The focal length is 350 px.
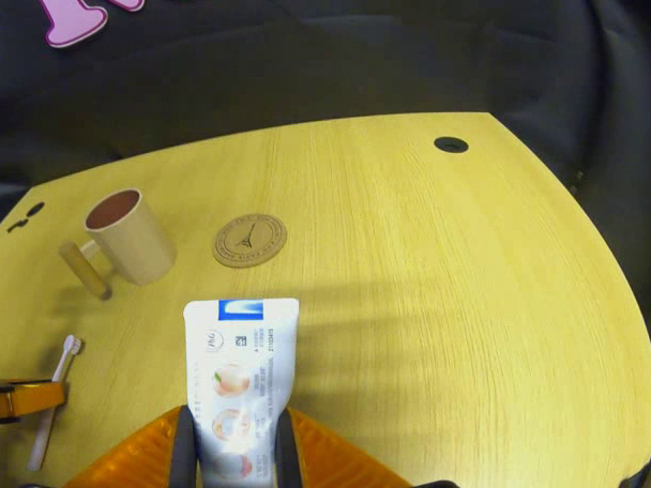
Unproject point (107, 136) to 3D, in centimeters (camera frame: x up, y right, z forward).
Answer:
(26.0, -42.0, 55.9)

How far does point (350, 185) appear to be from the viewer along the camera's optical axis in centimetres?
45.7

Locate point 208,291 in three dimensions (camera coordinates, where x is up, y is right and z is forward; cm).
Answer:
(-5.9, -12.6, 35.1)

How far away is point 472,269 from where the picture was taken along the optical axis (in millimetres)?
330

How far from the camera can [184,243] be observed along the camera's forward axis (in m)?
0.417

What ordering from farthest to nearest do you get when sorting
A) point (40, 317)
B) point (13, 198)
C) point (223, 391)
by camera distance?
point (13, 198)
point (40, 317)
point (223, 391)

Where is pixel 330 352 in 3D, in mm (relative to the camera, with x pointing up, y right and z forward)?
(-105, 8, 283)

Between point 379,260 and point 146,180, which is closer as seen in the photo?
point 379,260

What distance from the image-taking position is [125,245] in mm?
334

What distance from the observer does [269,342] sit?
0.124m

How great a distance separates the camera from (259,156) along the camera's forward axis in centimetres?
55.1

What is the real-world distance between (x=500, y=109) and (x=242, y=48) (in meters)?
0.505

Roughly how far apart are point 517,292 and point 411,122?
0.402 meters

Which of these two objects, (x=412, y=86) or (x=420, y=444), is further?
(x=412, y=86)

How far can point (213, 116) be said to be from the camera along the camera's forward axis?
571mm

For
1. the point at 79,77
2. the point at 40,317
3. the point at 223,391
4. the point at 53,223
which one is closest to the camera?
the point at 223,391

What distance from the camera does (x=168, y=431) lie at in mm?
100

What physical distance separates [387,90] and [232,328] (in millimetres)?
582

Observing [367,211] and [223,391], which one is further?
[367,211]

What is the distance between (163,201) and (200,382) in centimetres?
45.9

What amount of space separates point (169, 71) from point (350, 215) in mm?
408

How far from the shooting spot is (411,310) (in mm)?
305

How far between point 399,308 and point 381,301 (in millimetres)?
20
